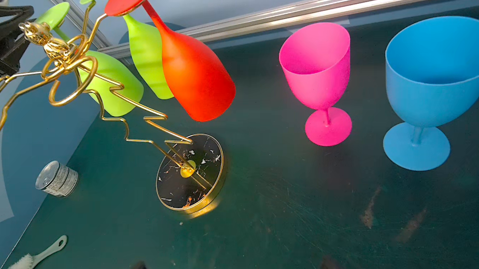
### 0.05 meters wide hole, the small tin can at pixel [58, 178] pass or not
No.

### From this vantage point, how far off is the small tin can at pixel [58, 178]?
Looks like 0.613 meters.

